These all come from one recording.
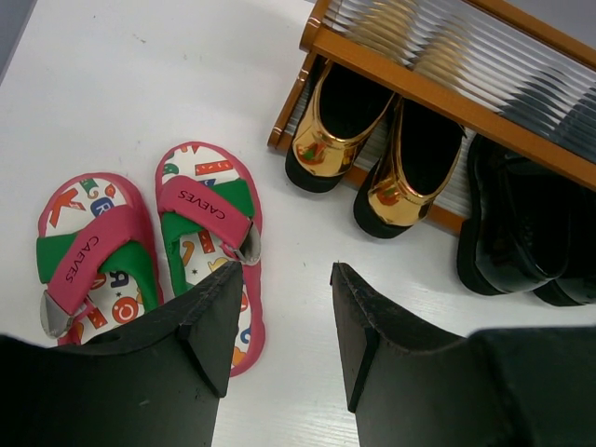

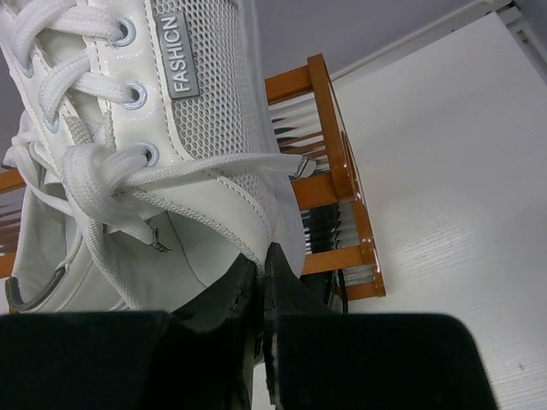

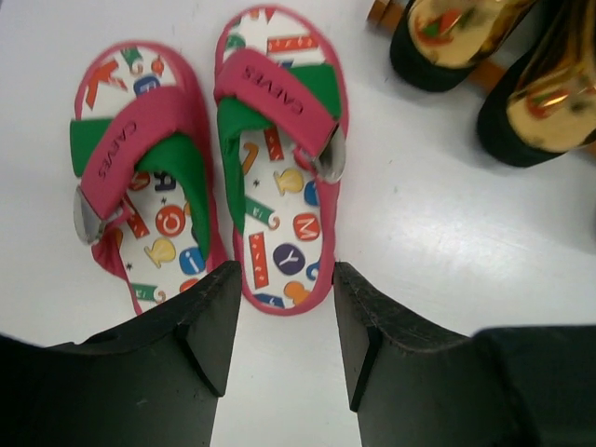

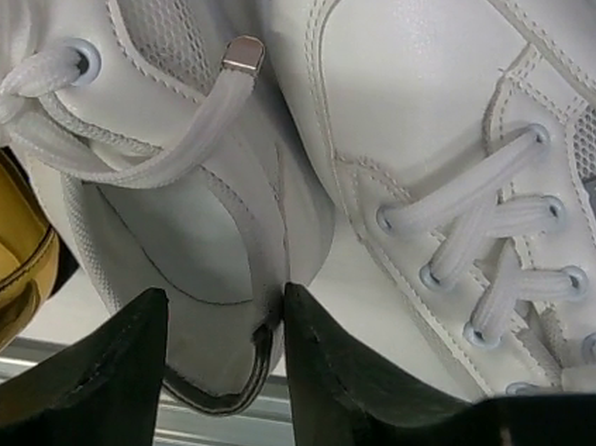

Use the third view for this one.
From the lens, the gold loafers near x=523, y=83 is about 26 centimetres away.
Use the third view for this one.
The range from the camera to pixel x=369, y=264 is 33 centimetres.
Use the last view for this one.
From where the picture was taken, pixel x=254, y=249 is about 14 centimetres away.
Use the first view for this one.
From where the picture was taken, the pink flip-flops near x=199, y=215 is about 33 centimetres away.
